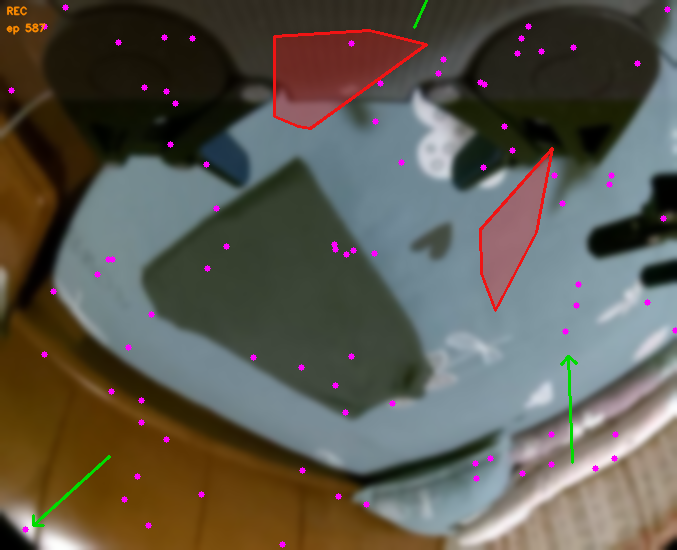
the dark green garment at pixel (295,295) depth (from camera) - 11.5 in
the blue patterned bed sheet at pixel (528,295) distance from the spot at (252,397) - 15.6 in
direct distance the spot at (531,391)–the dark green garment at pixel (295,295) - 20.1 in
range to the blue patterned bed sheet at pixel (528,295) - 12.7 in
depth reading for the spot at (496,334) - 14.4 in
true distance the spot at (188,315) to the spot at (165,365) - 5.2 in
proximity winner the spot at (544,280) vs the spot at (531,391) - The spot at (544,280)
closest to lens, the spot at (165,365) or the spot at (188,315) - The spot at (188,315)
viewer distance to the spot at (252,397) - 16.4 in
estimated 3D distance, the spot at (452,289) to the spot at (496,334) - 4.9 in
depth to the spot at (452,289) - 12.1 in
